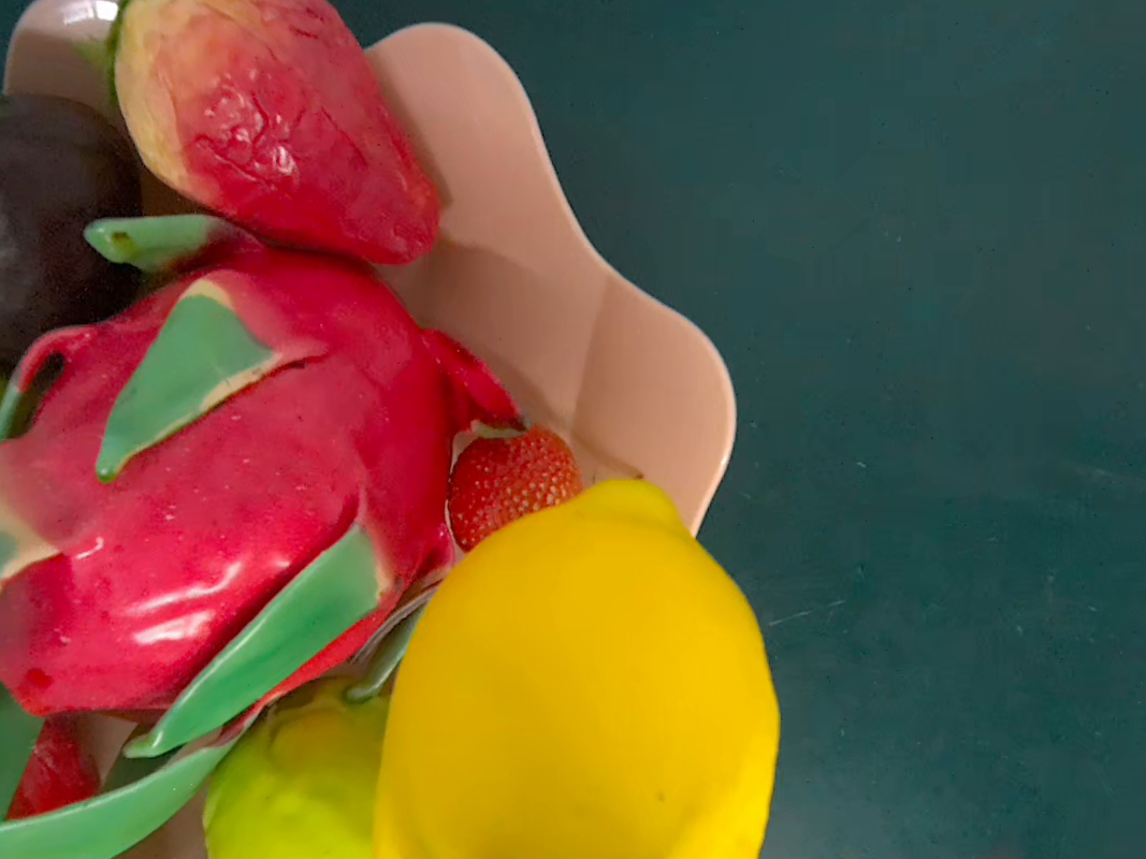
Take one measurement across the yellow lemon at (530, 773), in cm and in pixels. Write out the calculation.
True size ≈ 5.6 cm
Endpoints: (383, 755), (768, 804)
Size in pixels = √((768 - 383)² + (804 - 755)²) = 388 px
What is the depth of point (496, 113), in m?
0.181
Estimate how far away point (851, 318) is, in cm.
24.7
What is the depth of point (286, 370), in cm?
15.4
